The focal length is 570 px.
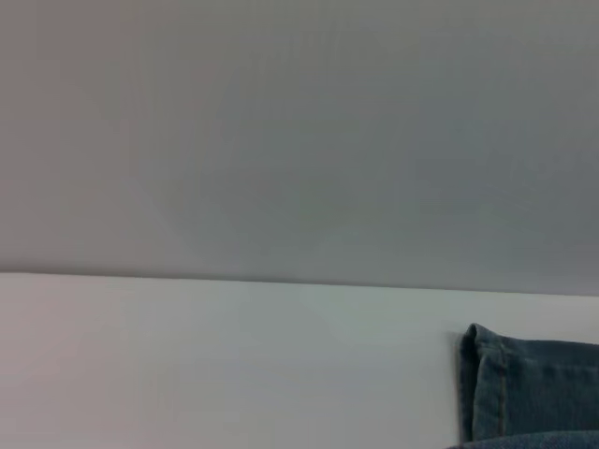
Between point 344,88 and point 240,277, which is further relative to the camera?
point 240,277

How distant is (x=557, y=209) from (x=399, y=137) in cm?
11.7

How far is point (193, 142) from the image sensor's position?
0.305 metres

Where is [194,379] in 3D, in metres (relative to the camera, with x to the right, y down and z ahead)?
(-0.057, 0.087, 0.328)

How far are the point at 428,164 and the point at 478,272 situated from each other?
111mm

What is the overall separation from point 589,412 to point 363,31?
26.3cm

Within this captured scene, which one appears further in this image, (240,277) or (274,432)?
(240,277)

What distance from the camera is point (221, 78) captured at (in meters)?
0.277

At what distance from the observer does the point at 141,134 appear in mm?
302

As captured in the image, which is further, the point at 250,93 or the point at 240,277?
the point at 240,277

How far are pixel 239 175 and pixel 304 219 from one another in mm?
51

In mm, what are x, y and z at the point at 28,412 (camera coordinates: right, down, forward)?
(-136, 95, 296)

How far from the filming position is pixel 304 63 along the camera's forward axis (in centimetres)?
27.0

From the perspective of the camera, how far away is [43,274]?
0.370 metres

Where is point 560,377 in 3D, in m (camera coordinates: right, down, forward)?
(0.168, 0.095, 0.364)

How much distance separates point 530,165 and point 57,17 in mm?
251

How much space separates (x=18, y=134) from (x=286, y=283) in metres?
0.188

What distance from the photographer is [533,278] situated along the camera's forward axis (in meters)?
0.397

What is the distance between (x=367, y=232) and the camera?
0.354 m

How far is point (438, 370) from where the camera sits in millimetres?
356

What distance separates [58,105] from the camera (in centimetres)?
28.8
